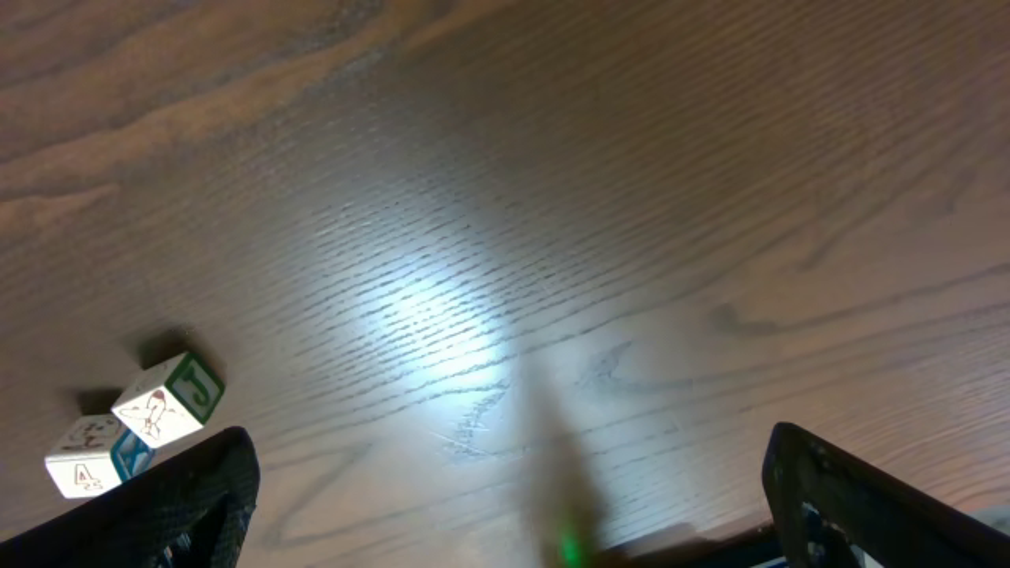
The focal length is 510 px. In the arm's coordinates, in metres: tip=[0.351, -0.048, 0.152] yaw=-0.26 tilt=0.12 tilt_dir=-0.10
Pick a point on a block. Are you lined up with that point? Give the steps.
Block: at (166, 404)
Going straight down, the gripper lands at: (462, 218)
Gap right in the image ≈ -0.142 m
Gap up in the image ≈ -0.080 m
Image right, in the arm's axes = (cos(yaw), sin(yaw)) = (cos(-0.26), sin(-0.26)) = (0.966, -0.257)
Image up, in the arm's axes = (-sin(yaw), cos(yaw)) = (0.257, 0.966)
Move = gap right × image right + gap up × image up = -0.142 × (0.966, -0.257) + (-0.080) × (0.257, 0.966) = (-0.158, -0.041) m
Goal = tip + move = (0.351, -0.048) + (-0.158, -0.041) = (0.193, -0.089) m
Distance to move = √((-0.158)² + (-0.041)²) = 0.163 m
Lined up (within 0.02 m)? 0.163 ≥ 0.02, so no
